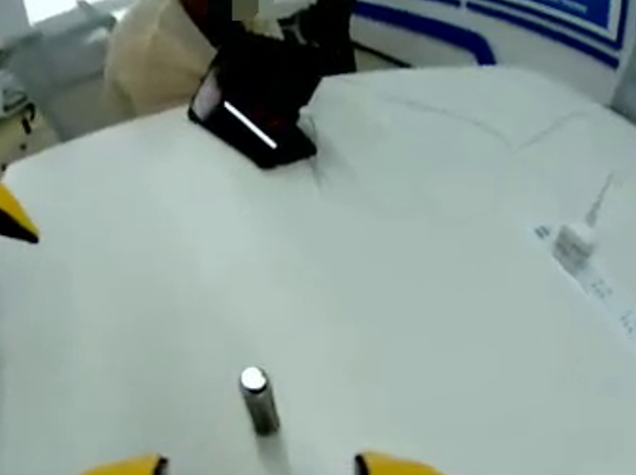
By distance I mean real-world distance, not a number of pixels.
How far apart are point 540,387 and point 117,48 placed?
79.4 centimetres

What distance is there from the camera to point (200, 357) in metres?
0.25

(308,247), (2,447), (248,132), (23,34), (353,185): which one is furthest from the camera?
(23,34)

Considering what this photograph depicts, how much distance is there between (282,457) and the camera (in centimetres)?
19.8

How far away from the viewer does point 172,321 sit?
27.2 cm

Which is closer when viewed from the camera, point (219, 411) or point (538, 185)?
point (219, 411)

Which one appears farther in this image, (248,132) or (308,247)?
(248,132)

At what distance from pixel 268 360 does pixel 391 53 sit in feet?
11.34

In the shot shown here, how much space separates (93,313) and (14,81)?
2.48 meters

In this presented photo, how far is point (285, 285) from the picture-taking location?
0.30 meters

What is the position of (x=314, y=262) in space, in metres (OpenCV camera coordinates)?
(-0.003, 0.020, 0.319)

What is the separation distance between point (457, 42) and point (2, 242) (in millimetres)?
2866

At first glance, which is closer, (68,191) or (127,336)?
(127,336)

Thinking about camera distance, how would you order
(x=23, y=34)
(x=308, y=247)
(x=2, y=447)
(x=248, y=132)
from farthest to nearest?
(x=23, y=34), (x=248, y=132), (x=308, y=247), (x=2, y=447)

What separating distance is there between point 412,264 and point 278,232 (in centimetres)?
11.9

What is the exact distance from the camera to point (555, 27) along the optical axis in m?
1.67

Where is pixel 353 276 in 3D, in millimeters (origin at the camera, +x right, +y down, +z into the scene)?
(28, 30, 308)

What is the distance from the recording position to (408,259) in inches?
12.67

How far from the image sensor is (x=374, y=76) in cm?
68.9

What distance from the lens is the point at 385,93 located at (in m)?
0.62

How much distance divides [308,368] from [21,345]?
23.2 centimetres

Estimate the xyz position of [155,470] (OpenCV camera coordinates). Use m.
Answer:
(-0.041, 0.061, 0.084)

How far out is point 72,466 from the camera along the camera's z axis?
0.587ft
